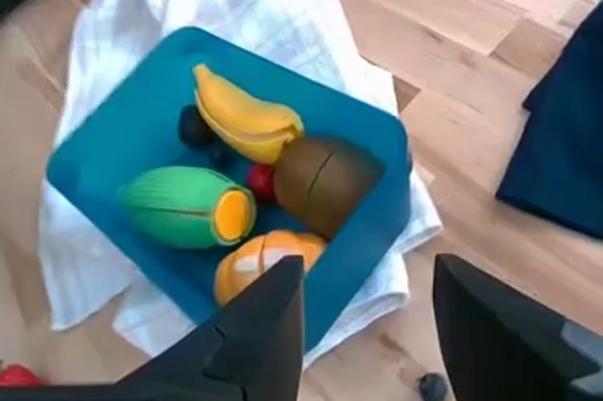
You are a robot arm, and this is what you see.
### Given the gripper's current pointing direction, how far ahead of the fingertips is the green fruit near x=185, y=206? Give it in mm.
164

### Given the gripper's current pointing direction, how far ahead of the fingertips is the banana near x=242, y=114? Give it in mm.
215

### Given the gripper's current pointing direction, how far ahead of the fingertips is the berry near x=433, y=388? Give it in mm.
107

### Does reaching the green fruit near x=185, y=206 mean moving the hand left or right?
left

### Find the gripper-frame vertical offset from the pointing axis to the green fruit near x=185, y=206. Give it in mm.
53 down

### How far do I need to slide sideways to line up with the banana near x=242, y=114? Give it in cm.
6.2 left

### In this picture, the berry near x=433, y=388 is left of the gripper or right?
right

